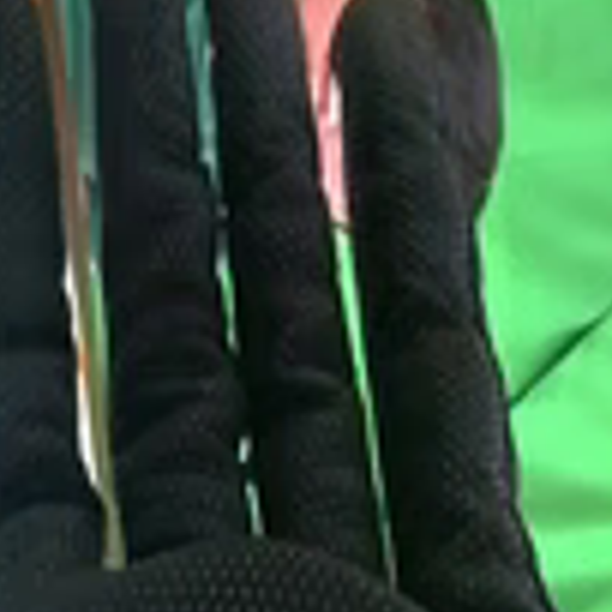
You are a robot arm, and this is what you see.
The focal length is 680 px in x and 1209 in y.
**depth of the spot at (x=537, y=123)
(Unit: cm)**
153.7

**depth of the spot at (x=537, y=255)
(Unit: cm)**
154.5

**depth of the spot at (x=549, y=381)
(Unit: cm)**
155.3

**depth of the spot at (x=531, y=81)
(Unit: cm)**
153.2

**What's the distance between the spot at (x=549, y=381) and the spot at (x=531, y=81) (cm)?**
37.7

